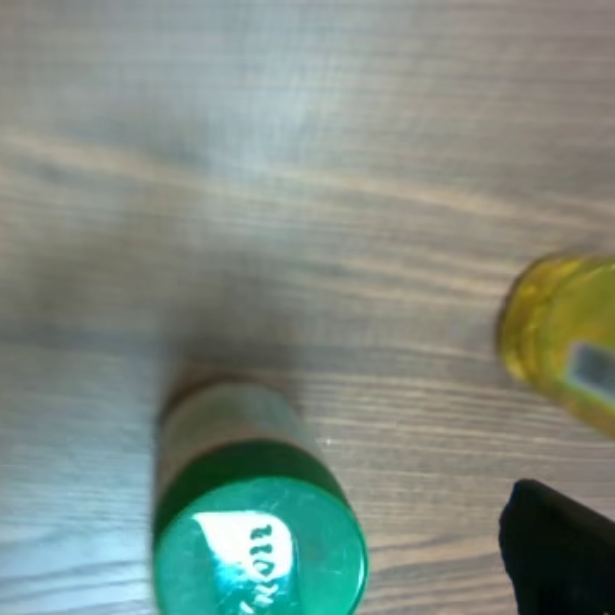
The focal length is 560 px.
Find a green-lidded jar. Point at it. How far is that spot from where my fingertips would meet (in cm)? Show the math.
Where the fingertips would meet: at (228, 505), depth: about 9.5 cm
Green-lidded jar: at (257, 532), depth: about 15.3 cm
Forward = object depth - fingertip depth = 15.3 - 9.5 = 5.8 cm
Right of the fingertips: about 0.7 cm
Down from the fingertips: about 2.8 cm
Straight-line distance = sqrt(forward^2 + right^2 + down^2) = sqrt(5.8^2 + 0.7^2 + 2.8^2) = 6.5 cm
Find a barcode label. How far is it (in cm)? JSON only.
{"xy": [602, 373], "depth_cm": 19.4}
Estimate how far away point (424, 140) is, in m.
0.227
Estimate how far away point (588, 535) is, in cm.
7.4
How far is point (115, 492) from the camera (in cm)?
24.4
